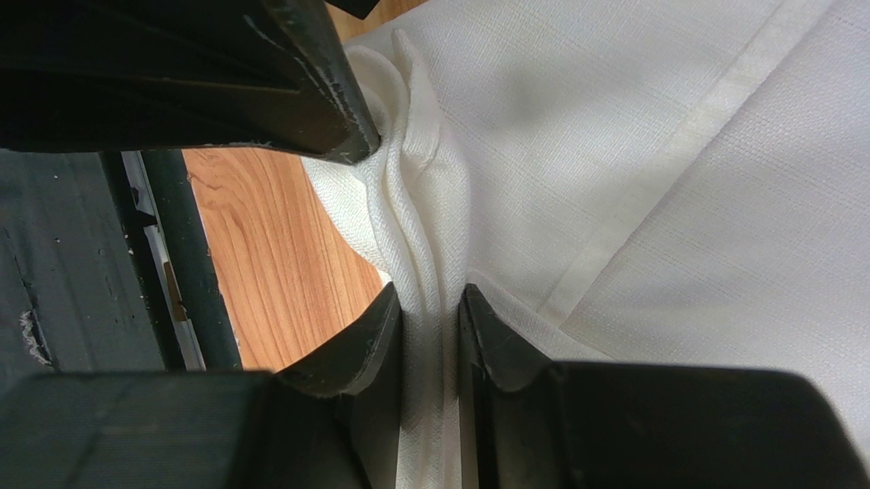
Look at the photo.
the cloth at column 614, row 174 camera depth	135 millimetres.
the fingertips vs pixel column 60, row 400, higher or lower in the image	Higher.
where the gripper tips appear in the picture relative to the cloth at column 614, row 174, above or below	Below.
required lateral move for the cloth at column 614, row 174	Right.
